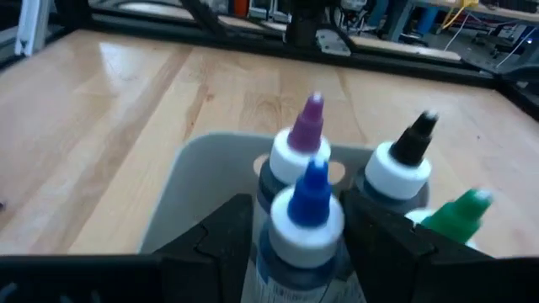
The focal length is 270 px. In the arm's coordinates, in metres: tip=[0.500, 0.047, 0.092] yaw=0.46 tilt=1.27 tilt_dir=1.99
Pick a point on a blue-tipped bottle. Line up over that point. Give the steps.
Blue-tipped bottle: pixel (306, 220)
Going straight down, the gripper lands: below the picture
Offset right in the picture ~ 0.001 m
Offset up in the picture ~ -0.017 m, ignoring height (the point only appears above the landing spot because of the viewpoint)
Picture right, in the arm's axes = (cos(yaw), sin(yaw)) = (cos(0.46), sin(0.46)) = (0.896, 0.444)
Picture up, in the arm's axes = (-sin(yaw), cos(yaw)) = (-0.444, 0.896)
Move = offset right * picture right + offset up * picture up = 0.001 * (0.896, 0.444) + (-0.017) * (-0.444, 0.896) = (0.008, -0.015) m
Target = tip + move = (0.500, 0.047) + (0.008, -0.015) = (0.508, 0.032) m
Length of the move = sqrt(0.008**2 + (-0.015)**2) = 0.017 m
Lined up before the move (within 0.02 m)? 0.017 < 0.02, so yes
